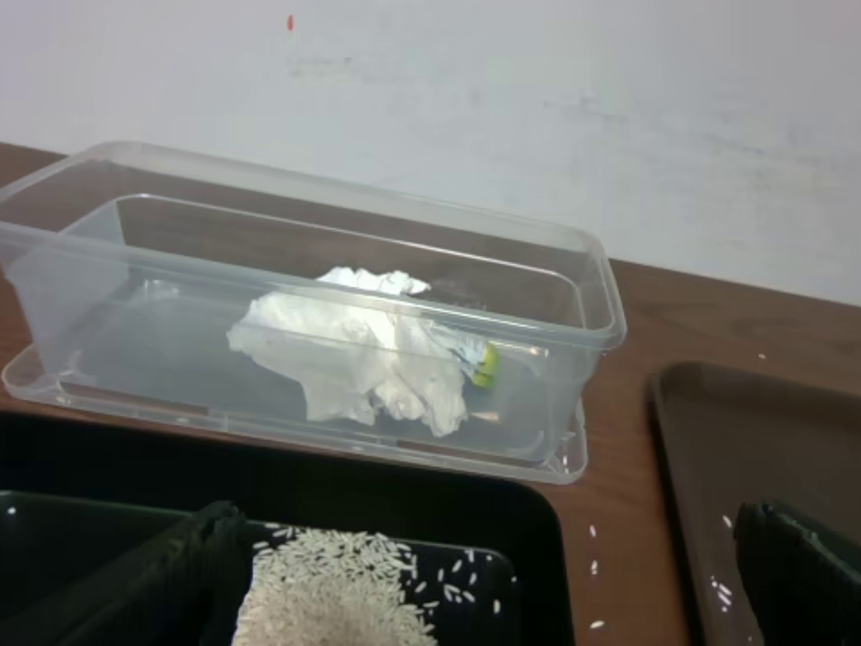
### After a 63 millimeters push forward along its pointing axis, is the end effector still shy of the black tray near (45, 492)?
yes

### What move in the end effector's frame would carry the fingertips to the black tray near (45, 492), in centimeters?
left: 20.5 centimeters, down: 11.4 centimeters and forward: 13.3 centimeters

